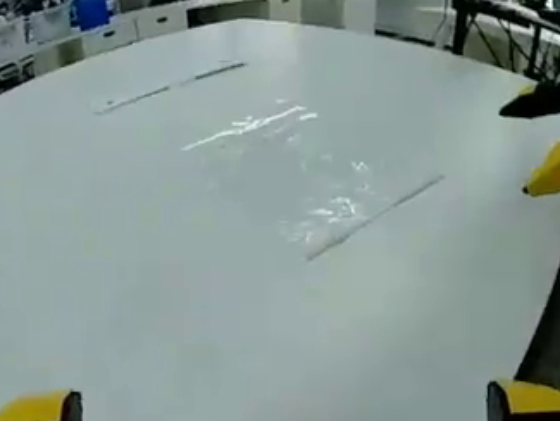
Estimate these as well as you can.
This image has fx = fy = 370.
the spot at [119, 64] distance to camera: 30.4 in
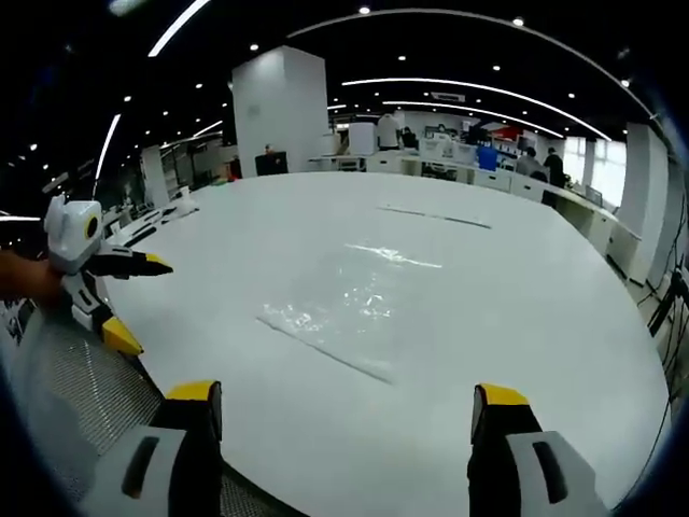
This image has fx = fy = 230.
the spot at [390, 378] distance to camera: 7.1 in
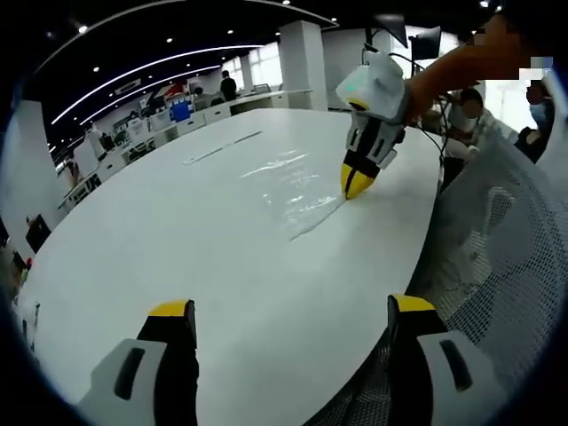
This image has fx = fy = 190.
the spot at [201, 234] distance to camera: 10.0 in
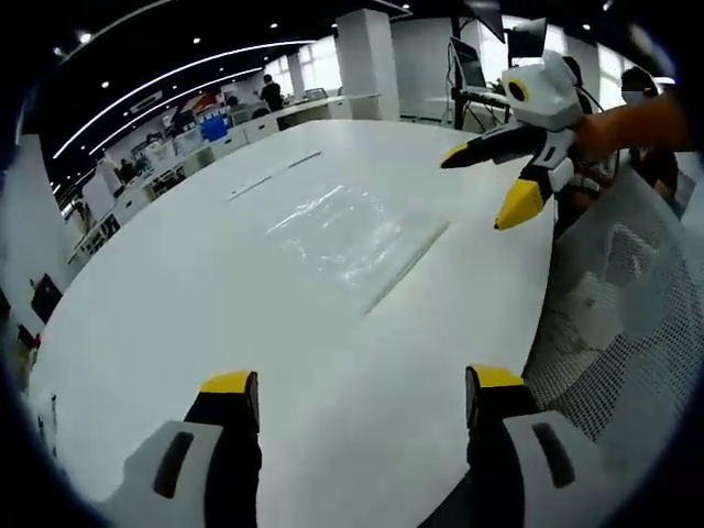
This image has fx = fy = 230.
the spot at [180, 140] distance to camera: 61.2 in
